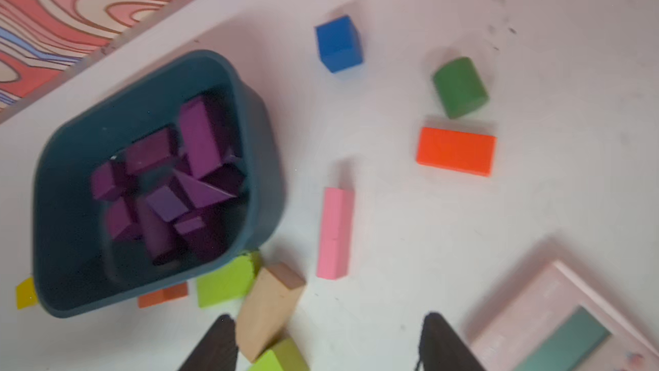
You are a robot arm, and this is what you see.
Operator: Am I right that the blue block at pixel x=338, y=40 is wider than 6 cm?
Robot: no
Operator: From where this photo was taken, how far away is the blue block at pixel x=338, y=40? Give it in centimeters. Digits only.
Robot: 27.7
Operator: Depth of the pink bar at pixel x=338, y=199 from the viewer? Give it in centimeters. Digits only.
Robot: 25.4
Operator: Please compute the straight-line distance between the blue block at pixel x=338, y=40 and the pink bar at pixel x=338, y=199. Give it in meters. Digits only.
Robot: 0.118
